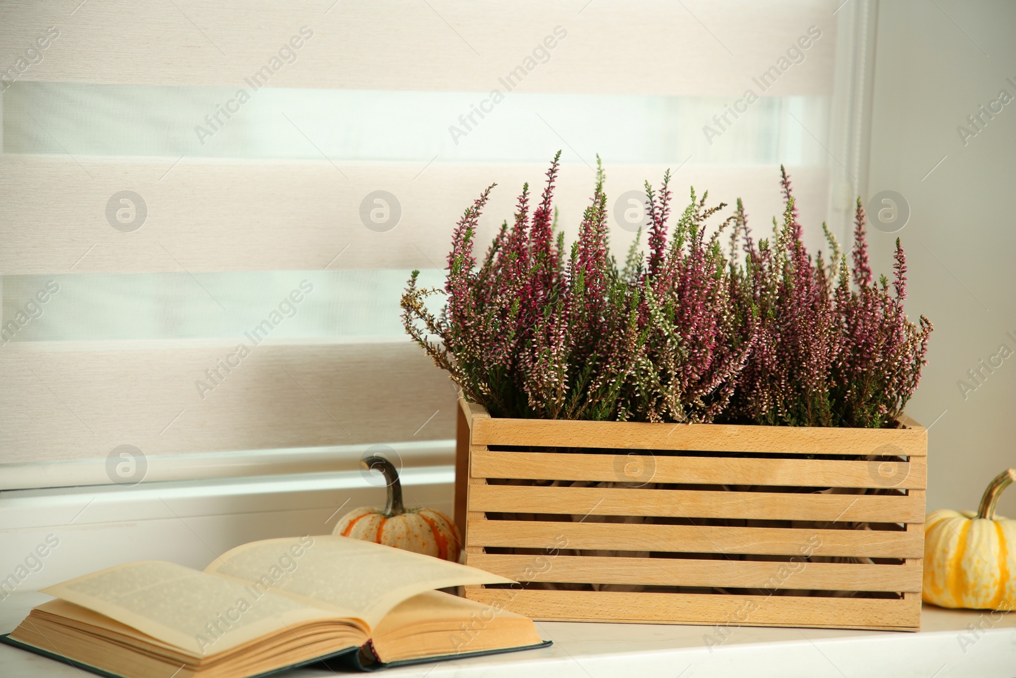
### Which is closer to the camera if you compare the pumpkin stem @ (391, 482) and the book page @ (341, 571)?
the book page

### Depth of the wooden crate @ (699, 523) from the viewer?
88.8 centimeters

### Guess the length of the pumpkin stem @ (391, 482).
4.8 centimeters

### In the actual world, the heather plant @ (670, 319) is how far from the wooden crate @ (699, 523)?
13.7 centimeters

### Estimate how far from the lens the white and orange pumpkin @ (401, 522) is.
97.0 centimeters

